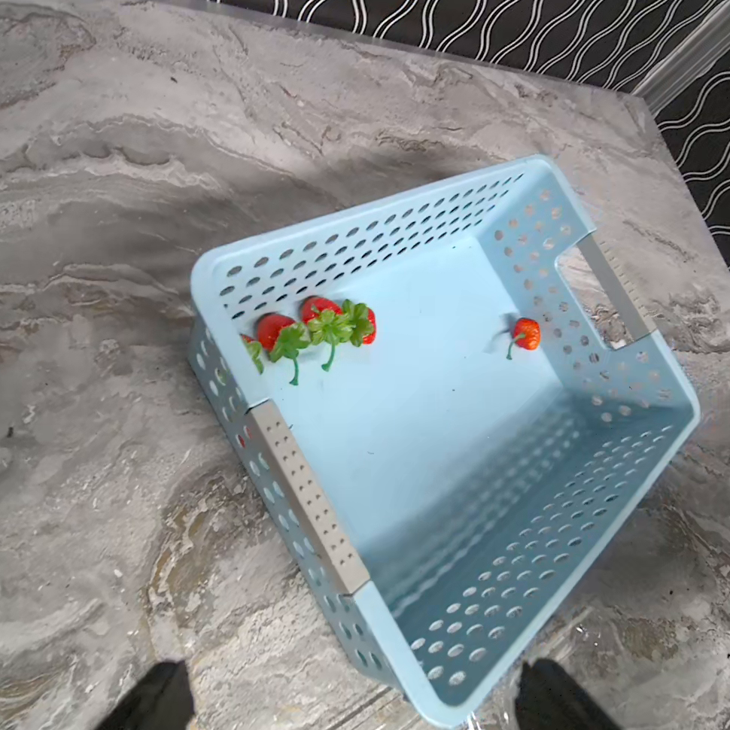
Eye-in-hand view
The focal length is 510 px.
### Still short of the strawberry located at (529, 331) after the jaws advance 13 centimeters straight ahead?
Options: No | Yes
Yes

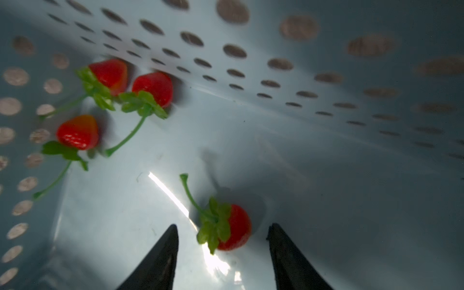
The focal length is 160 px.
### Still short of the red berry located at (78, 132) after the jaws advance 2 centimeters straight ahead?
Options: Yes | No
Yes

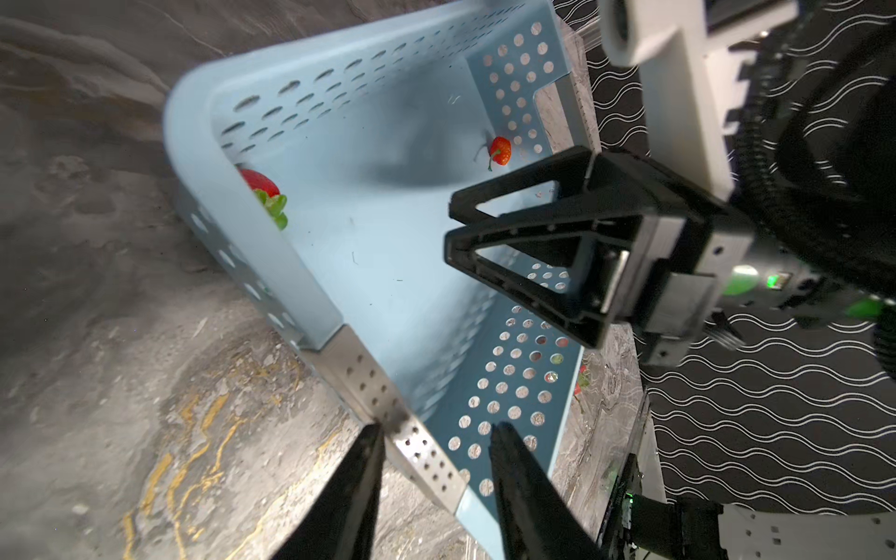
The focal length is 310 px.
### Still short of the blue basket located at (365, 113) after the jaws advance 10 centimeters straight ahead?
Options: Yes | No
Yes

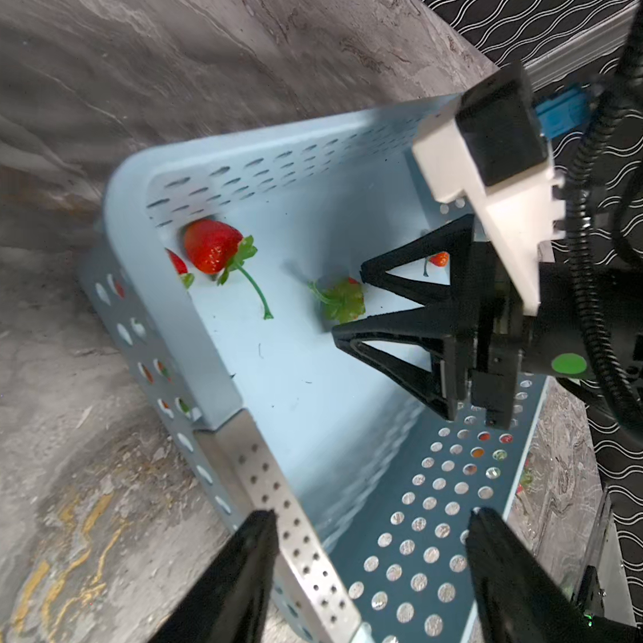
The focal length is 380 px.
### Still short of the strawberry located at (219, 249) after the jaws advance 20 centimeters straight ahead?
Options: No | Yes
No

